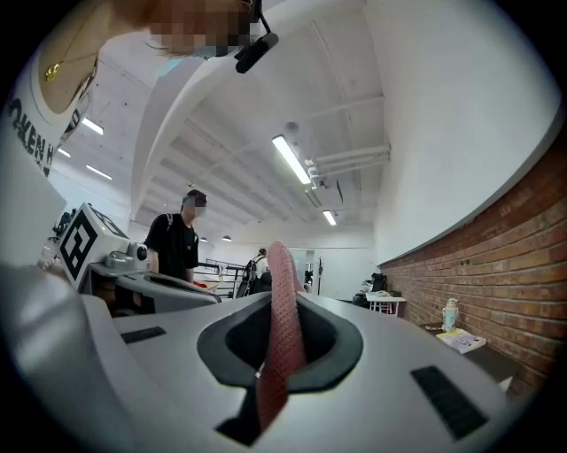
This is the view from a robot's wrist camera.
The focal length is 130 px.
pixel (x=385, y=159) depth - 1.73 meters
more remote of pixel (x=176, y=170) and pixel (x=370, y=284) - pixel (x=370, y=284)
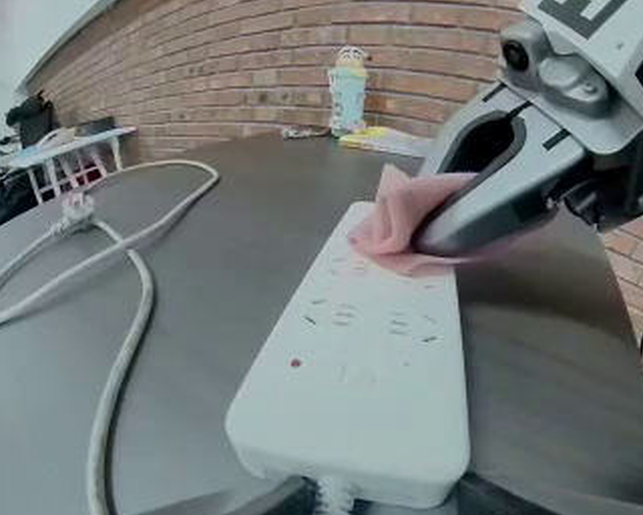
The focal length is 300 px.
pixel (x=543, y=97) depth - 0.13 meters
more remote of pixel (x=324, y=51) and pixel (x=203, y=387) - pixel (x=324, y=51)
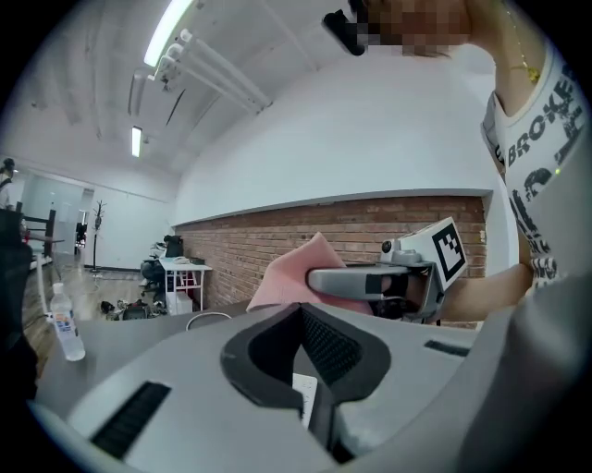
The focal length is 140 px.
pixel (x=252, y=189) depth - 1.27 meters
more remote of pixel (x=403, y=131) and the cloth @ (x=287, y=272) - pixel (x=403, y=131)
